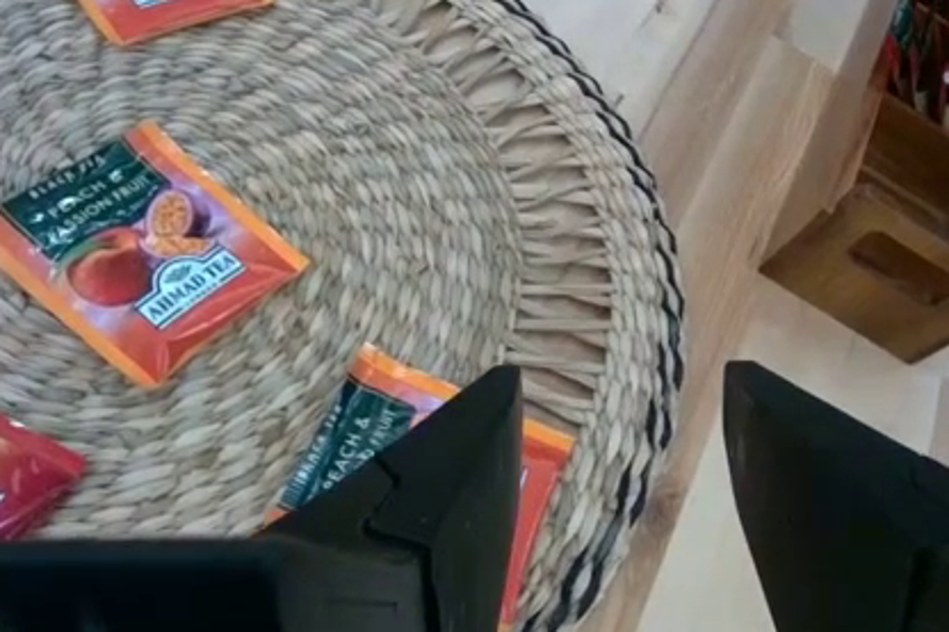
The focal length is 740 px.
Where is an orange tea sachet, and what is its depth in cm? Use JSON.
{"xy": [128, 240], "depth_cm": 22.8}
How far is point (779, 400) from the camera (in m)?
0.09
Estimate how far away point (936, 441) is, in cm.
30.0
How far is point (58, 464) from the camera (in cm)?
19.7
